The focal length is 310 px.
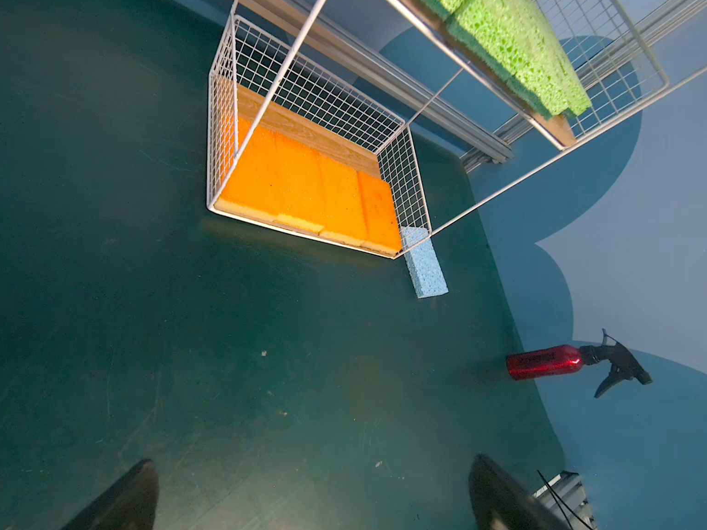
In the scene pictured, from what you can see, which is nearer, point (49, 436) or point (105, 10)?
point (49, 436)

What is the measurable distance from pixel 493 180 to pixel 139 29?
2.450 ft

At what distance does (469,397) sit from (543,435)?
0.789ft

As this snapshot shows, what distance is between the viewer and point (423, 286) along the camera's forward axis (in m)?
0.517

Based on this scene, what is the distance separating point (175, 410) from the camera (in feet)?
0.778

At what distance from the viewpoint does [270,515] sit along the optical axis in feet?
0.845

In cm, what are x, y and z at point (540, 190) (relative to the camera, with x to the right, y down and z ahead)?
(40.3, -14.7, 75.4)

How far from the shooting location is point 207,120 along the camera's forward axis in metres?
0.365

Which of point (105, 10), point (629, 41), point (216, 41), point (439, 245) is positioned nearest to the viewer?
point (105, 10)

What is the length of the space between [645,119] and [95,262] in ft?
2.908

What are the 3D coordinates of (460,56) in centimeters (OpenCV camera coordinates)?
(6.7, -12.4, 22.0)

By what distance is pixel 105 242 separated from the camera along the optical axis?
24.7 cm

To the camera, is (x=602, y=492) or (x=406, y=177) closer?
(x=406, y=177)

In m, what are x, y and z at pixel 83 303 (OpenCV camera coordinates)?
(-0.217, 0.028, 0.221)

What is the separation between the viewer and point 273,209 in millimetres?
342

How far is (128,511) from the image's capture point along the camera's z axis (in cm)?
6.4

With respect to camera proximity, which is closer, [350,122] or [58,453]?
[58,453]

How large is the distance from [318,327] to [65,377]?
0.239 meters

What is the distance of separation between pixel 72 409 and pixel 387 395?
0.329 metres

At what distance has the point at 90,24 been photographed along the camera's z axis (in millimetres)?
311

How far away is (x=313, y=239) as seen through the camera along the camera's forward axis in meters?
0.413

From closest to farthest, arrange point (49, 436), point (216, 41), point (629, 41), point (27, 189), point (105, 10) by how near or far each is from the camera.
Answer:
point (49, 436)
point (27, 189)
point (105, 10)
point (216, 41)
point (629, 41)

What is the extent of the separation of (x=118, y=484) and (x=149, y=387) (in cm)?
6.5
